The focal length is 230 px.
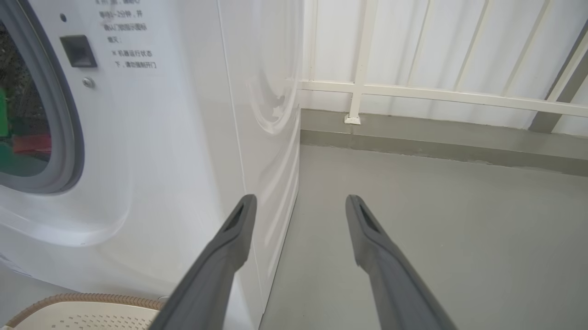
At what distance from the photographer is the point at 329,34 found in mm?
1020

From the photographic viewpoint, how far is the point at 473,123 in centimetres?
115.6

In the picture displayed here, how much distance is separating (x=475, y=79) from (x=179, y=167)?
1.355m

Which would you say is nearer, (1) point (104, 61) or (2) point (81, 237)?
(1) point (104, 61)

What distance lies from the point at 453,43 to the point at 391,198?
0.785 meters

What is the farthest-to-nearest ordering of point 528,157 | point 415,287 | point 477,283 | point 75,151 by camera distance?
point 528,157 > point 477,283 > point 75,151 > point 415,287

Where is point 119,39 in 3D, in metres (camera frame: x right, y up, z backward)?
(-0.106, 0.088, -0.132)

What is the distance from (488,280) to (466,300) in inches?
3.92

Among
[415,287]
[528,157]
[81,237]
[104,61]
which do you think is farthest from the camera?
[528,157]

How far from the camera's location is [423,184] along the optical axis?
857 millimetres

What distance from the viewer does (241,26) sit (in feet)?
0.630

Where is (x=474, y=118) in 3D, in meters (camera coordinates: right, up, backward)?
(0.939, 0.342, -1.146)

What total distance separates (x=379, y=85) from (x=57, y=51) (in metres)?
1.103

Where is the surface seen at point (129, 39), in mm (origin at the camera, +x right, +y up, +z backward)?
(-99, 87, -132)

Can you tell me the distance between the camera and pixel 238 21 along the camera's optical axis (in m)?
0.183

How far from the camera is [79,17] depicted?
0.481 feet

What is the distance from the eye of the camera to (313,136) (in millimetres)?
1066

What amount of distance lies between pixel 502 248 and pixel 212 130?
2.708 ft

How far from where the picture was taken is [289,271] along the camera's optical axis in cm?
55.5

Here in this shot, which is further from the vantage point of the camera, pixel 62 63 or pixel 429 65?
pixel 429 65

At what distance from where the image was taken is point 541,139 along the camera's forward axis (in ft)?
3.385

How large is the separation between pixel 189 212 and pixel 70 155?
5.69 inches

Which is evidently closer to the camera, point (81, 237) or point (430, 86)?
point (81, 237)
